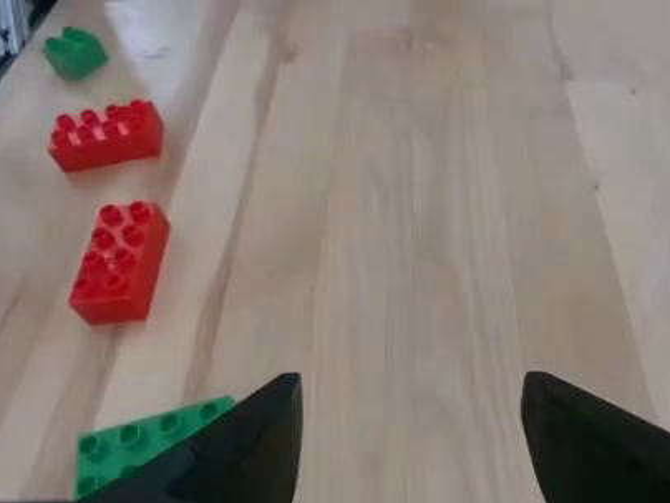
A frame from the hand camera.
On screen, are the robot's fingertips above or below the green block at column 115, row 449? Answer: Above.
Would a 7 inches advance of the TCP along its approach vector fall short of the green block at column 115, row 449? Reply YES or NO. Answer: NO.
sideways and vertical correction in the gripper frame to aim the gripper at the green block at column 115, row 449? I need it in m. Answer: left by 0.103, then down by 0.068
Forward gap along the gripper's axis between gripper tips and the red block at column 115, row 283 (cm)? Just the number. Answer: 14.6
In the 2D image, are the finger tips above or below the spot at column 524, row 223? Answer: Below.
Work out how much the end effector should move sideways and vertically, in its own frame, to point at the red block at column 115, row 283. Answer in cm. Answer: left by 12.6, then down by 2.5
